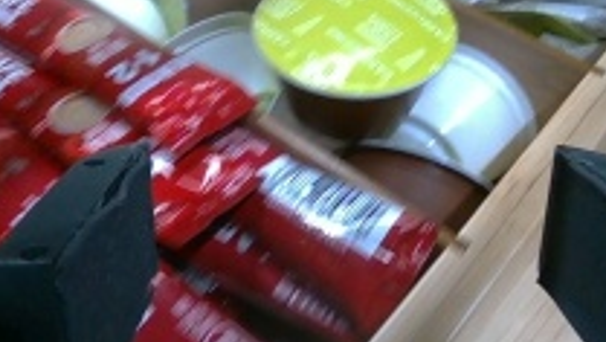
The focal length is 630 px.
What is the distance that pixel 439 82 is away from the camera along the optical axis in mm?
185

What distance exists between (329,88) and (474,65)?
60 millimetres

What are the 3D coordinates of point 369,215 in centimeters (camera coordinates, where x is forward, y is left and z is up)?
(13.6, -1.4, -1.0)

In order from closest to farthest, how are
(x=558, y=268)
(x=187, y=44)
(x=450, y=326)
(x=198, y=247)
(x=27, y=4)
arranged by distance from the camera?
(x=558, y=268), (x=450, y=326), (x=198, y=247), (x=27, y=4), (x=187, y=44)

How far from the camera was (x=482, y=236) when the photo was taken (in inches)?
5.33

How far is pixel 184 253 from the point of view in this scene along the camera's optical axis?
0.145 m

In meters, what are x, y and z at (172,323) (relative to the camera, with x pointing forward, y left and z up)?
(0.123, 0.025, -0.029)

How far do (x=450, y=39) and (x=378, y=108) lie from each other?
28 mm

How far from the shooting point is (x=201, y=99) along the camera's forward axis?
0.149 m

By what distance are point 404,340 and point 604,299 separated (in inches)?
1.80

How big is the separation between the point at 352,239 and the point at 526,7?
10.2 centimetres

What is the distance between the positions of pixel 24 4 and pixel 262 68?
0.072 meters

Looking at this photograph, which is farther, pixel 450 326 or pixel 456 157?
pixel 456 157

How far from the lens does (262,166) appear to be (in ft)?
0.481

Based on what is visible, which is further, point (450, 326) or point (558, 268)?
point (450, 326)

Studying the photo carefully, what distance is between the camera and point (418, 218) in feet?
0.445

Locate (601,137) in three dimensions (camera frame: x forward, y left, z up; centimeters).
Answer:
(15.5, -7.3, 0.8)

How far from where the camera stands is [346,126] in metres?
0.160

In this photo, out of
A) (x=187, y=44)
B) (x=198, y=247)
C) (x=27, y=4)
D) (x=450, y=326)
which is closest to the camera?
(x=450, y=326)

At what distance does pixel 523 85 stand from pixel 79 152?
0.408 ft

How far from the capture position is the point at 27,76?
165mm

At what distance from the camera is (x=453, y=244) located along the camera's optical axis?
13.4cm

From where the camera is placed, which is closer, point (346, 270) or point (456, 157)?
point (346, 270)
